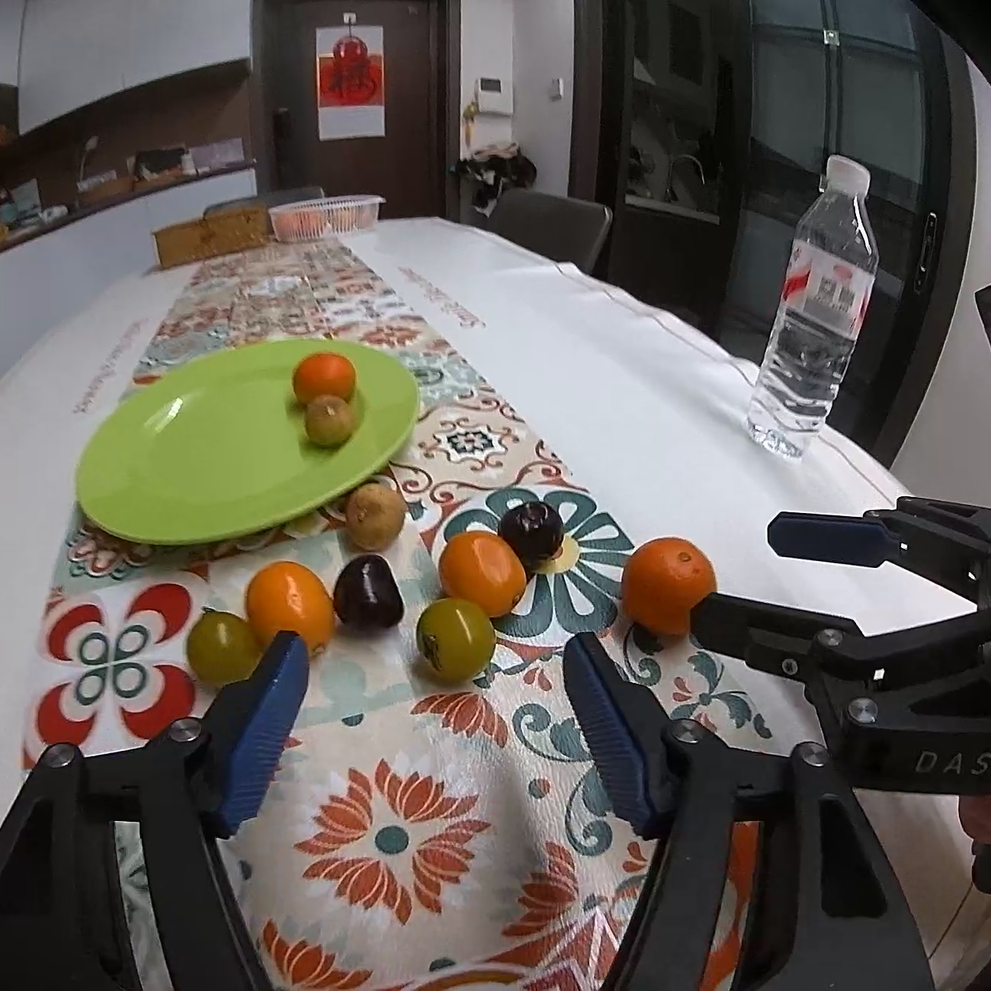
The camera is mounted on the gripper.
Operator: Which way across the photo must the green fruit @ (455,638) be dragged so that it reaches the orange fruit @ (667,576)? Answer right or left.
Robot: right
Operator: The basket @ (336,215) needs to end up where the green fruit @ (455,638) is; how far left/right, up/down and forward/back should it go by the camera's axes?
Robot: 21.9cm right, then 69.0cm down, then 69.4cm back
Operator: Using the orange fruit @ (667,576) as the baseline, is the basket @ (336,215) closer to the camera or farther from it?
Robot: farther
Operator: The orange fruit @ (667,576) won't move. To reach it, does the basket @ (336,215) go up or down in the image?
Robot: down
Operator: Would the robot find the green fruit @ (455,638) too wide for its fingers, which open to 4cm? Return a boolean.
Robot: false
